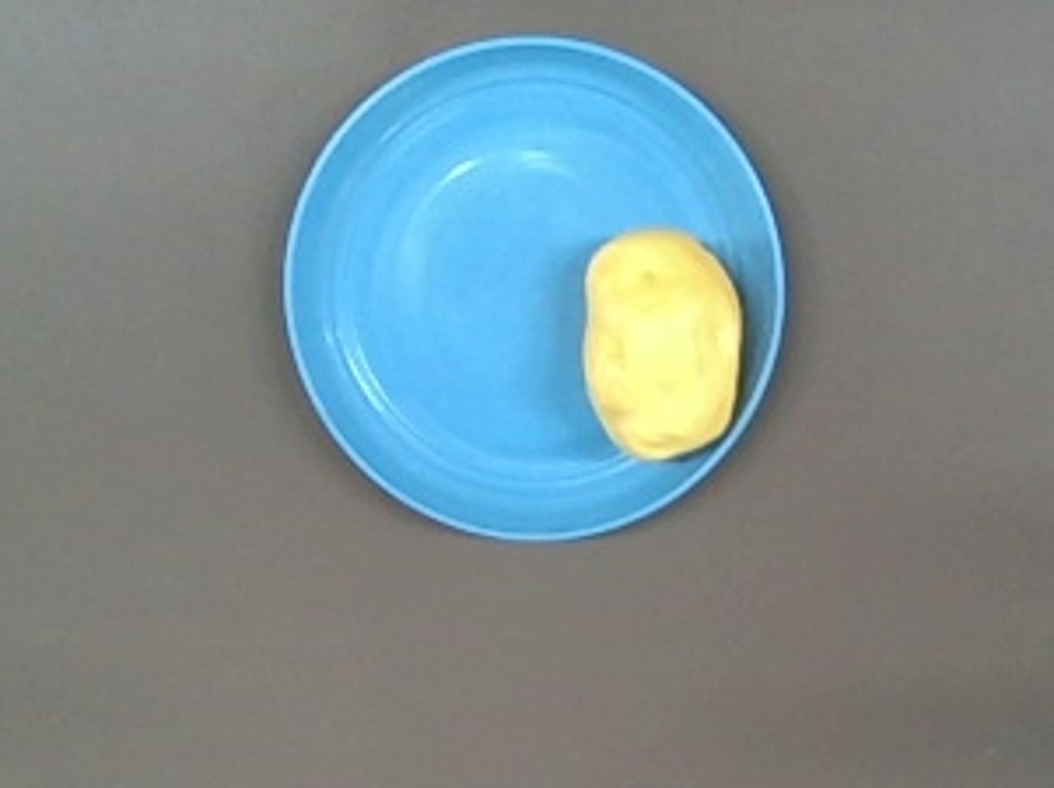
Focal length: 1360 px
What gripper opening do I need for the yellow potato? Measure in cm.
6.0 centimeters.
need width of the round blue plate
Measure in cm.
20.2 centimeters.
